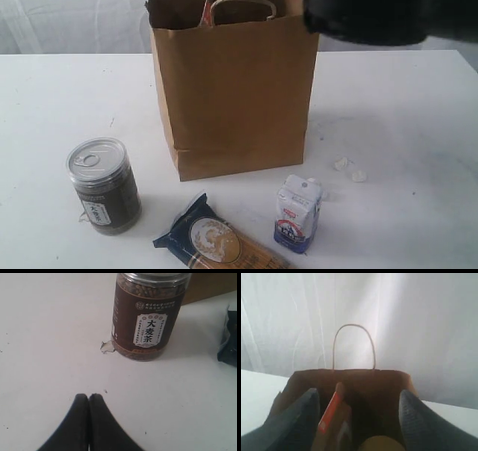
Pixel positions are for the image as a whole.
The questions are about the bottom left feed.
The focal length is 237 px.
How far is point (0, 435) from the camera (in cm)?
23.3
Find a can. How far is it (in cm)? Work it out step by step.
Pixel: (151, 300)
Opposite edges: (114, 293), (180, 305)
Apparent size = sqrt((180 - 114)^2 + (305 - 293)^2) = 67 px
Real size ≈ 6.9 cm
Depth = focal length * real size / apparent size = 237 * 6.9 / 67 = 24.4 cm
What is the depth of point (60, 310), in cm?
37.5
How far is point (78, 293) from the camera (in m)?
0.408
